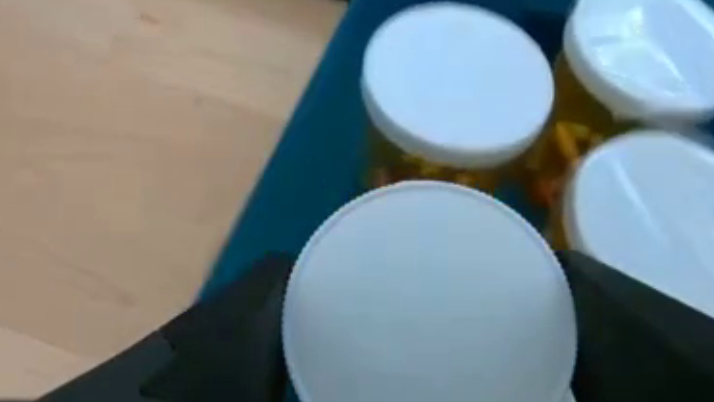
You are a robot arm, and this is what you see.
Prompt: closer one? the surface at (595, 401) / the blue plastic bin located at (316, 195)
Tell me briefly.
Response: The surface at (595, 401) is closer.

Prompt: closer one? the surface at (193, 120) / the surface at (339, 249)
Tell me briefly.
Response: The surface at (339, 249) is closer.

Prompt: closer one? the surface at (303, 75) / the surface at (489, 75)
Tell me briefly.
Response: The surface at (489, 75) is closer.

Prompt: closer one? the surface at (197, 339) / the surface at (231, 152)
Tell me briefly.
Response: The surface at (197, 339) is closer.

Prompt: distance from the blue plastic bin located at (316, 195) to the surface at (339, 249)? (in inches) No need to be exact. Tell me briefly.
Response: Estimated: 2 inches.

